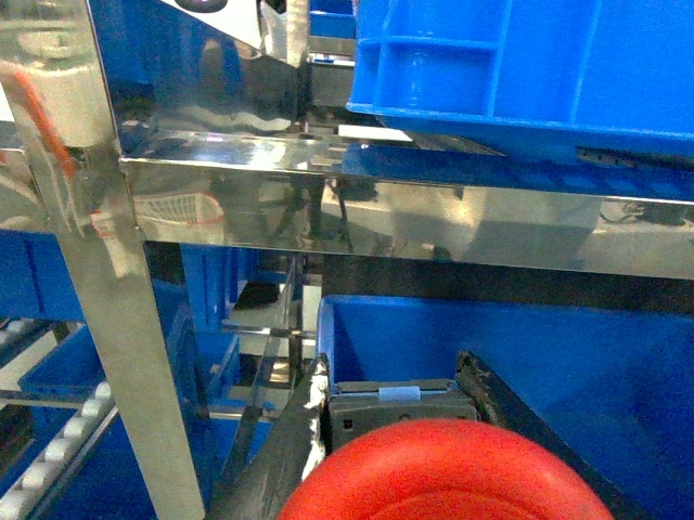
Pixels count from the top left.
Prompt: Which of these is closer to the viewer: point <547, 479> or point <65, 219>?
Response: Point <547, 479>

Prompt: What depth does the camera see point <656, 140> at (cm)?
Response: 14.8 cm

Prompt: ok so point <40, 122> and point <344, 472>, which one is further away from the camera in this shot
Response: Point <40, 122>

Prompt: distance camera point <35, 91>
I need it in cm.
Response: 15.1 cm

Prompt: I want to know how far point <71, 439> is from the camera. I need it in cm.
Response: 53.5 cm

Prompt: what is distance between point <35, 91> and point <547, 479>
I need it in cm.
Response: 18.7 cm

